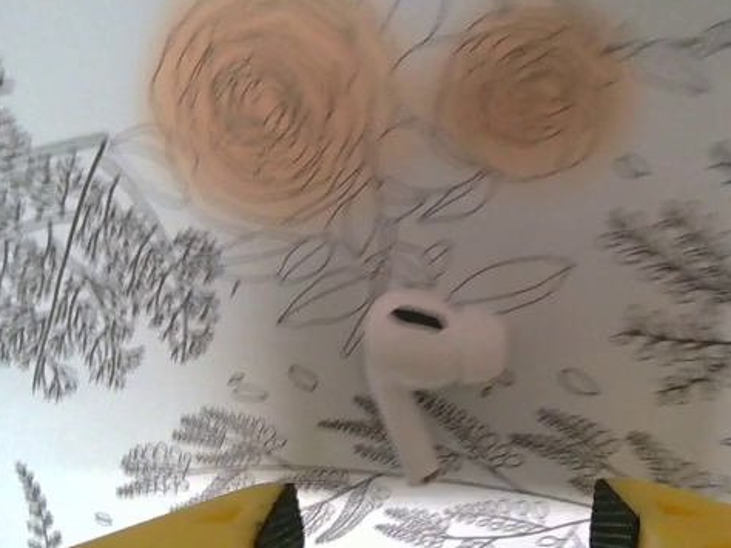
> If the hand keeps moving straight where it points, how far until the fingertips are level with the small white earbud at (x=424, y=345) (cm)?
The gripper's remaining advance to be level with the small white earbud at (x=424, y=345) is 1.9 centimetres.
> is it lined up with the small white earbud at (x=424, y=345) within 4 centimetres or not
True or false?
true
